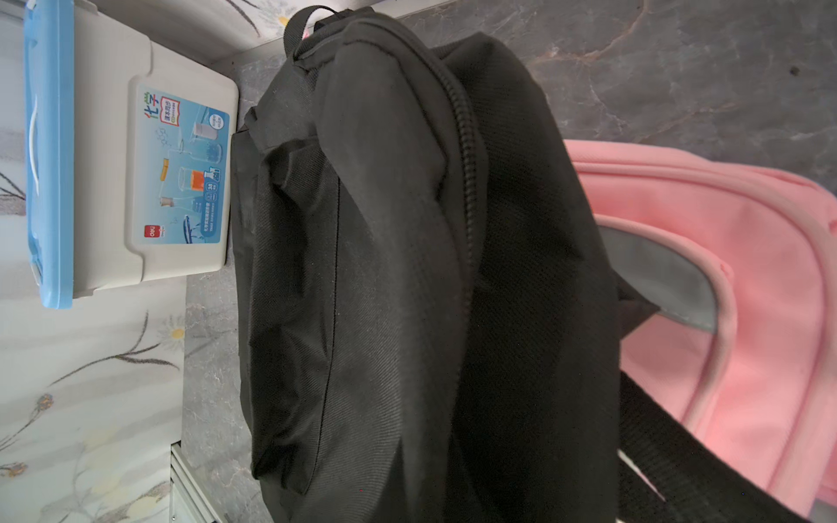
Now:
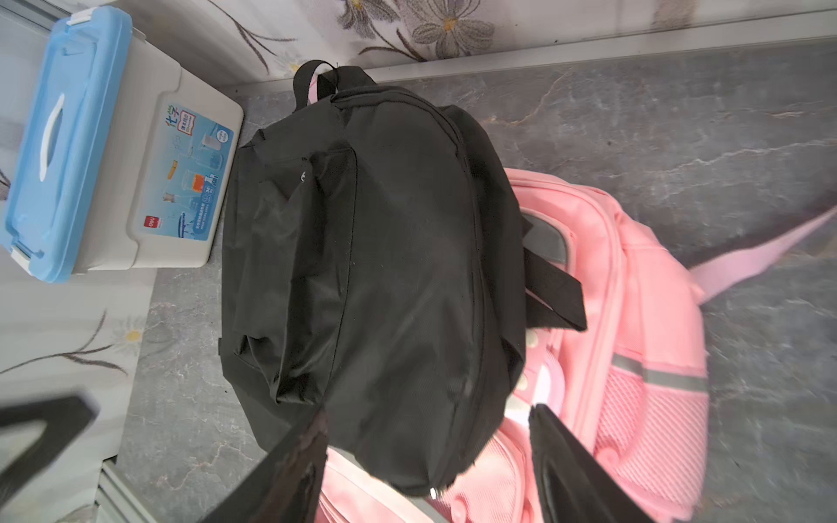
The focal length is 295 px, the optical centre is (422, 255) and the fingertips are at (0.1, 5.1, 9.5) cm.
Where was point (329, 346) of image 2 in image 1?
[314, 422]
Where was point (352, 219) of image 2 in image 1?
[335, 244]
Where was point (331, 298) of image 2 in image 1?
[317, 355]
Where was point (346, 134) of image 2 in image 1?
[312, 112]
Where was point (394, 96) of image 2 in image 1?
[354, 34]
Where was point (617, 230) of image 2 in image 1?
out of view
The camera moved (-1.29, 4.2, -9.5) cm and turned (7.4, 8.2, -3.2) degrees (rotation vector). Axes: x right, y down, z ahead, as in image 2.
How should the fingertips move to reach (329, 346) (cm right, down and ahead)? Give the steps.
In image 1: (314, 422)
Lens distortion: small
Corrected for the turn = (314, 422) rotated by (-7.4, -8.2, 3.2) degrees = (238, 483)
Shift in y = 483 - 346 = 137 px
Pixels from centre = 483 - 255 = 228 px
Depth = (focal length * move down - pixels from centre * move ahead) / shift = (295 * 4.2 - 228 * (-9.5)) / 137 = (1239 - (-2166)) / 137 = 3405 / 137 = 24.9 cm
Right of the camera: about -7.9 cm
Down from the camera: about 7.2 cm
From the fingertips = (right, down, depth) - fingertips = (-7.9, 7.2, 24.9) - (0.1, 5.1, 9.5) = (-8.0, 2.1, 15.4) cm
Between the fingers? no
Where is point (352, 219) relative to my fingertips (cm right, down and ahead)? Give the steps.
In image 1: (335, 244)
Lens distortion: small
Corrected for the turn = (335, 244) rotated by (-7.4, -8.2, 3.2) degrees = (286, 276)
Shift in x = 286 - 352 = -66 px
Pixels from centre = 286 - 422 = -136 px
Depth = (focal length * move right - pixels from centre * move ahead) / shift = (295 * (-1.29) - (-136) * (-9.5)) / (-66) = (-380.55 - 1292) / (-66) = -1672.55 / (-66) = 25.3 cm
Right of the camera: about -6.1 cm
Down from the camera: about -2.9 cm
From the fingertips = (right, down, depth) - fingertips = (-6.1, -2.9, 25.3) - (0.1, 5.1, 9.5) = (-6.2, -8.0, 15.8) cm
Between the fingers? no
